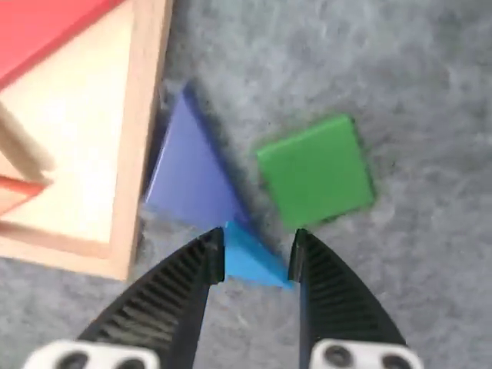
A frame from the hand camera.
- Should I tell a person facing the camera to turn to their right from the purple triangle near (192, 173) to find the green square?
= no
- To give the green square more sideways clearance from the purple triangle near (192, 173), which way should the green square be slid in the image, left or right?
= right
